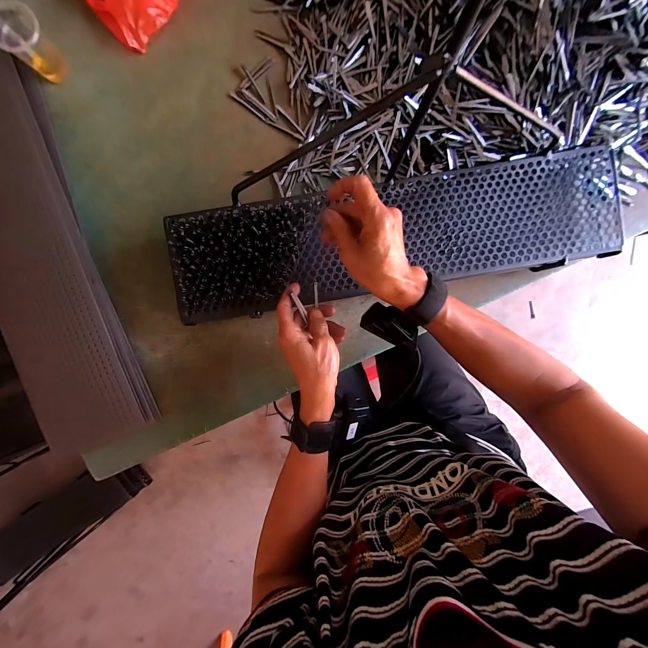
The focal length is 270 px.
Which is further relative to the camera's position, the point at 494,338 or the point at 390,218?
the point at 494,338

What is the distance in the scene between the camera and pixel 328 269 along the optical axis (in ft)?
1.203

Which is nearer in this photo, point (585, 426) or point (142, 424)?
point (585, 426)

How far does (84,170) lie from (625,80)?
0.800 m

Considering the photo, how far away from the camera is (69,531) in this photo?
2.785 ft

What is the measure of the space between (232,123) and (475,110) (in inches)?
14.25

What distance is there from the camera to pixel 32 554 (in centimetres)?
82.4

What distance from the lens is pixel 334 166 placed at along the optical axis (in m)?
0.424

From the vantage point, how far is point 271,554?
0.293 metres

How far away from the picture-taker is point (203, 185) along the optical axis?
0.431 m

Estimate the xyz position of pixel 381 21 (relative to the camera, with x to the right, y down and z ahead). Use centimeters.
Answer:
(8.1, -42.4, 38.3)

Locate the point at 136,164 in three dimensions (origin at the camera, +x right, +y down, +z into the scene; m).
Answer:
(-0.292, -0.249, 0.426)

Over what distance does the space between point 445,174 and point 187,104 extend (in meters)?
0.412

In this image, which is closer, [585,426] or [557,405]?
[585,426]

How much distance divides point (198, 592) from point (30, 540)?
1.817 feet

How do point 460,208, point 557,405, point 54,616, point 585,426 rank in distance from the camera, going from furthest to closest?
point 54,616, point 460,208, point 557,405, point 585,426

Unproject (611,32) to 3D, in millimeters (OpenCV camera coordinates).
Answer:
(373, -378, 355)

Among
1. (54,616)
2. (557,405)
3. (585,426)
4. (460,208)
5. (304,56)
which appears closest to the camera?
(585,426)

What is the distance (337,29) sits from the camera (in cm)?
40.9

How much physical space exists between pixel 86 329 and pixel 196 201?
0.811 feet

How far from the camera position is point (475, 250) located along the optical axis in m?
0.369

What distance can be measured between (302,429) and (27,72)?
2.164ft

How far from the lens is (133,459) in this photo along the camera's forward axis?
41.4 centimetres
